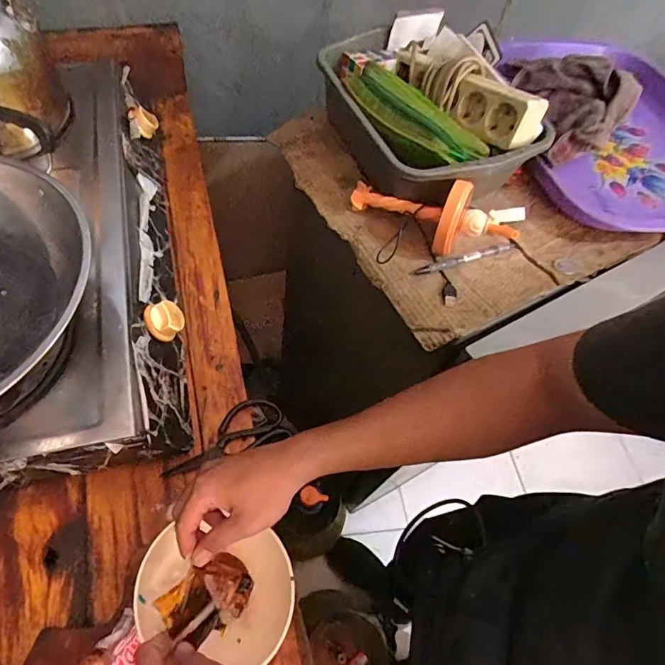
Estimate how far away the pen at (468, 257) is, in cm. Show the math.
Opposite edges: (411, 274), (511, 244)
Real span across the line of sight ~ 12.7 cm
Span in pixels = sqrt((511 - 411)**2 + (274 - 244)**2) = 104 px
Focal length ~ 440 px
Depth = focal length * real span / span in pixels = 440 * 12.7 / 104 = 53.7 cm
